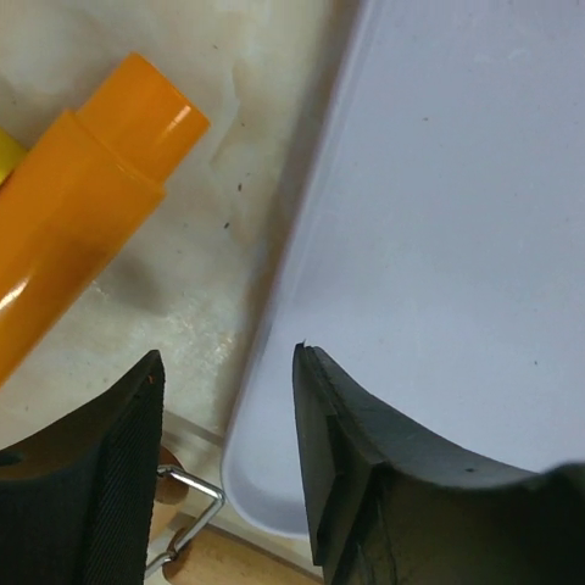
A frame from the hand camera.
Input: A sideways reach starts at the orange cylinder seen at (78, 195) and ends at the wooden rolling pin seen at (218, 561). Which image direction is that, left or right?
A) left B) right
Output: B
Input: Printing this photo line by line beginning at the top, would the orange cylinder seen at (78, 195) start printing earlier than the wooden rolling pin?
A) yes B) no
Output: A
Input: Looking from the camera, where would a wedge on the orange cylinder seen at (78, 195) stop it from drifting sideways into the wooden rolling pin, right or left?
A) right B) left
Output: A
